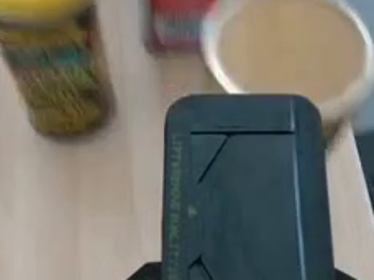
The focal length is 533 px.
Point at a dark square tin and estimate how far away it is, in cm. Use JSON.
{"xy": [248, 246], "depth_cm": 9.2}
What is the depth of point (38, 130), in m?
0.282
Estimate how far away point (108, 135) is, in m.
0.289
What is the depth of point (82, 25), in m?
0.215
